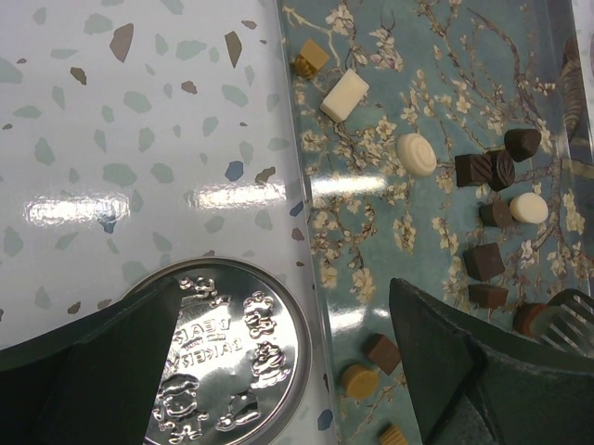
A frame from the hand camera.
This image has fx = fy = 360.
The correct sideways move for the gripper to line up with the tray @ [371, 213] is to the right.
As seen in the photo, from the cream block @ [344, 95] the gripper is off to the left.
